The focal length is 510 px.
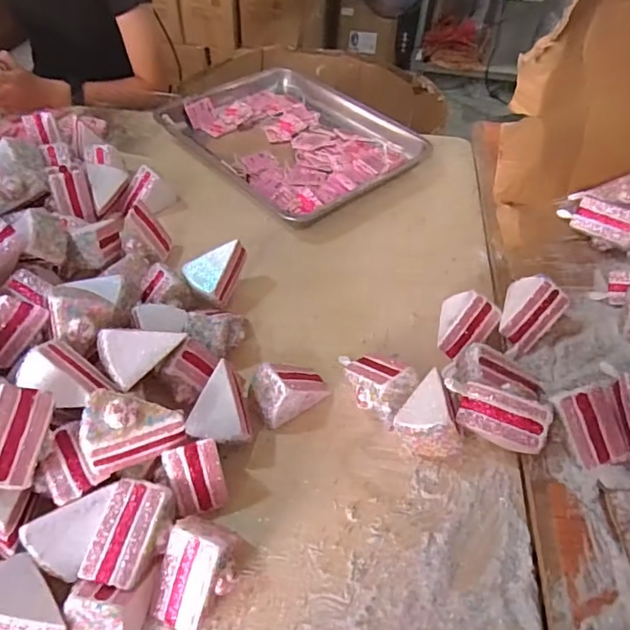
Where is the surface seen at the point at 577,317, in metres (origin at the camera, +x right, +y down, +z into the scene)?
(0.368, 0.004, 0.720)

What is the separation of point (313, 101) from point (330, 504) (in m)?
0.953

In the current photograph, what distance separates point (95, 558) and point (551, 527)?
17.41 inches

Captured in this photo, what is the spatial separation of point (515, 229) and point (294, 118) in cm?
56.7

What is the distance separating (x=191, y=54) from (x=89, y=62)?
4.467ft

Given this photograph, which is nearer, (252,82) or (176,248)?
(176,248)

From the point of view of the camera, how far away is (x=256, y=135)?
1.105 metres

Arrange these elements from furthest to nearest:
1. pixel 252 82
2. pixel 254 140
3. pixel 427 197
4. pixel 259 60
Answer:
pixel 259 60 → pixel 252 82 → pixel 254 140 → pixel 427 197

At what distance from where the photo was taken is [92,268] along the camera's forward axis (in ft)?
2.478

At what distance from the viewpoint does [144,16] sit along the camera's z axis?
3.963 ft

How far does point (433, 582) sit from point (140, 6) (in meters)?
1.308

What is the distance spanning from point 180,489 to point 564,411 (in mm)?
412

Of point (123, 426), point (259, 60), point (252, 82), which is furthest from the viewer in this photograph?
point (259, 60)

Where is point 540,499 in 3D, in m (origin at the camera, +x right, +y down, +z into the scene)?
(0.239, 0.196, 0.545)

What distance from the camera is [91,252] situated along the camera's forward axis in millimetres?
746

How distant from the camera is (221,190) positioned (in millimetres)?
957

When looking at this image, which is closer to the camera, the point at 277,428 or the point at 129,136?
the point at 277,428

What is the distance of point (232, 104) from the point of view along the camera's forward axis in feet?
3.831

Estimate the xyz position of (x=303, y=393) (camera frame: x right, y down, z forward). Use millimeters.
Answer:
(-14, 92, 601)

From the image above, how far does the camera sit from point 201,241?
2.832ft

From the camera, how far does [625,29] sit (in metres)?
0.674

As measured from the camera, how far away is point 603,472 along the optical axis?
55.2 centimetres

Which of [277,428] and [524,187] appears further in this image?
[524,187]
